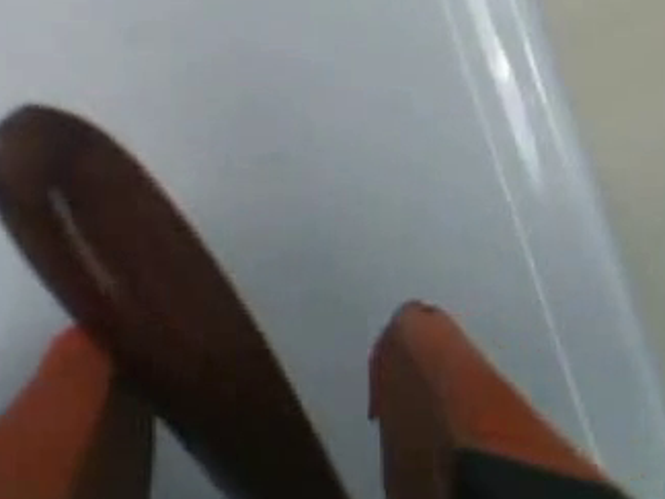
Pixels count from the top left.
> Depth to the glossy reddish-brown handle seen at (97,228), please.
9.3cm
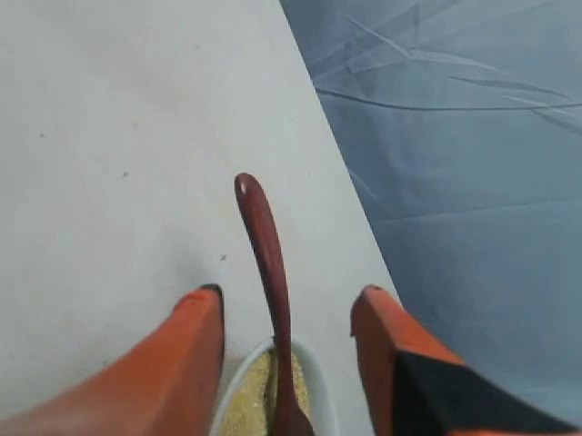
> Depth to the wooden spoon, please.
21.9cm
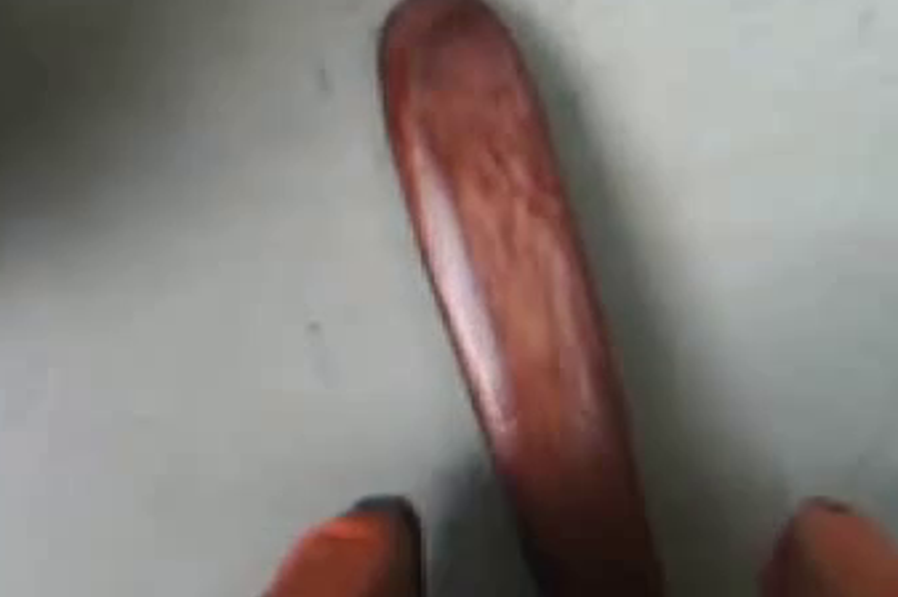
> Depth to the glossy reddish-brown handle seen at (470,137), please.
11.5cm
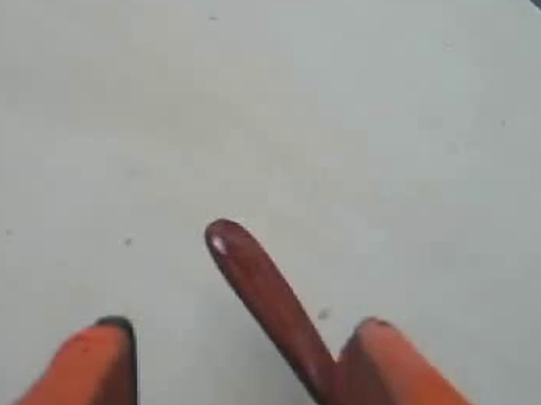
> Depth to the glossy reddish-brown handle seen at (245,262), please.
22.0cm
